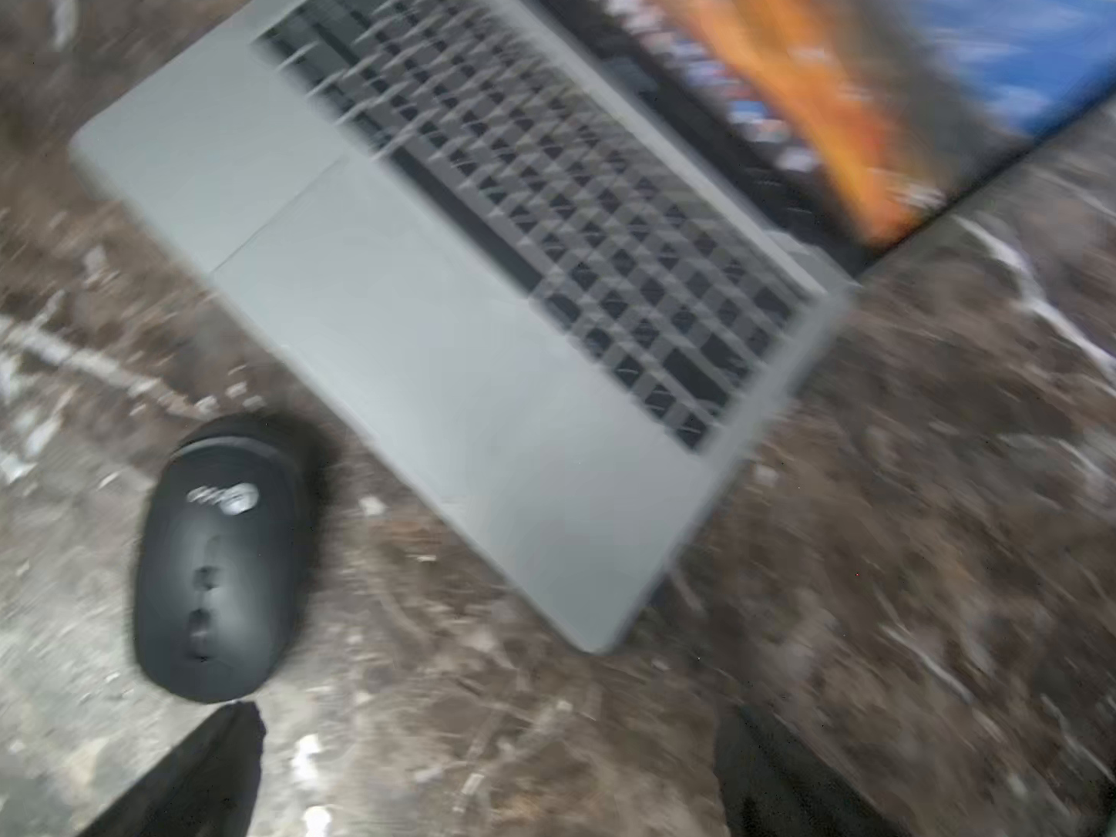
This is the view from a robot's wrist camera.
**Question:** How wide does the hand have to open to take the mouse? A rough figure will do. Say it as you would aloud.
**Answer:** Sixty millimetres.

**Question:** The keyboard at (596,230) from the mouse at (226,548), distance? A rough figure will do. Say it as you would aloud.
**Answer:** Two hundred eleven millimetres.

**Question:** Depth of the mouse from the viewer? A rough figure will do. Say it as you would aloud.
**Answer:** One hundred eighty-eight millimetres.

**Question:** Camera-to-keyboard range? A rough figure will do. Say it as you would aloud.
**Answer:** Two hundred fifty-seven millimetres.

